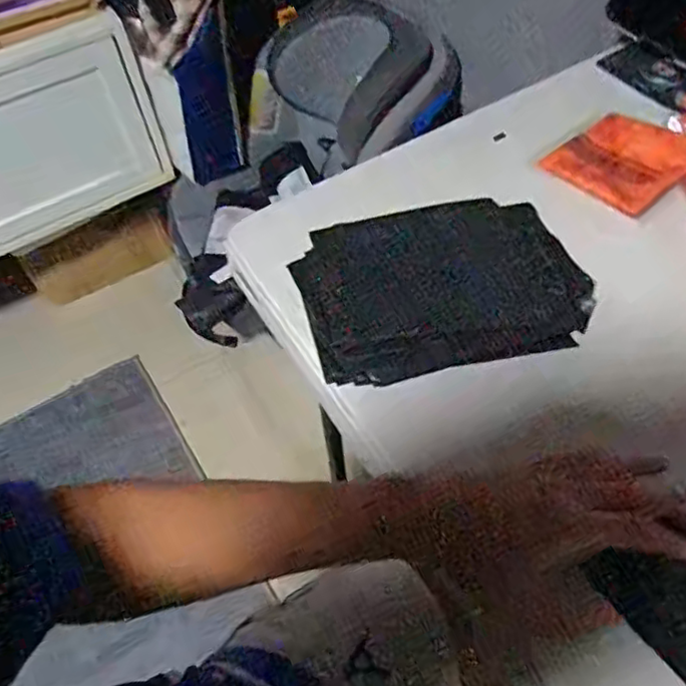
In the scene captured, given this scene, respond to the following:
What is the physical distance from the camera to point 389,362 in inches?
22.04

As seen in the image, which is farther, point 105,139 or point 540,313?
point 105,139

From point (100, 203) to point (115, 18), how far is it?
14.70 inches

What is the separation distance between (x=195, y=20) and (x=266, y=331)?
2.050 ft

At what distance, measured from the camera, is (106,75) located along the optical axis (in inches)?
46.80

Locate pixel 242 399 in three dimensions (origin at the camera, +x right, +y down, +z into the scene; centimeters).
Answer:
(-24.1, 13.5, 156.0)

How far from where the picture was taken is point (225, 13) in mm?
1128

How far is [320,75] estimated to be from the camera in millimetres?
1273

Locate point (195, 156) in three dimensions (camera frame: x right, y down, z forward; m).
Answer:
(-0.313, -0.393, 1.382)

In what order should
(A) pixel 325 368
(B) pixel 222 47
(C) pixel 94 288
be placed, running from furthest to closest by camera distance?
(C) pixel 94 288 > (B) pixel 222 47 > (A) pixel 325 368

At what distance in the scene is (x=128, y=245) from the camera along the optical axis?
1530 mm

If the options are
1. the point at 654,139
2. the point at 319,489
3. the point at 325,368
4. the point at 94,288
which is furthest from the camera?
the point at 94,288

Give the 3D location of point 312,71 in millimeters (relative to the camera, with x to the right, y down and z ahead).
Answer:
(-60, -530, 1278)

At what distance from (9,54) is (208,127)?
367mm

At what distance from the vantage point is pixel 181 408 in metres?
1.554

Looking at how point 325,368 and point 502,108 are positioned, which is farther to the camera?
point 502,108

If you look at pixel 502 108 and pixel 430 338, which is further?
pixel 502 108

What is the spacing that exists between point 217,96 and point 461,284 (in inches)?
35.97

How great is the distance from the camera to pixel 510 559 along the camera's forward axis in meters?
0.480

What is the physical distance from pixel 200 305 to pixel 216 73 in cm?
45.1

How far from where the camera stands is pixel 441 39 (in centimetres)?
112.1

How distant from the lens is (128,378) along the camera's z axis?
137.6cm

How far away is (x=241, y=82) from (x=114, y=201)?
0.362 meters
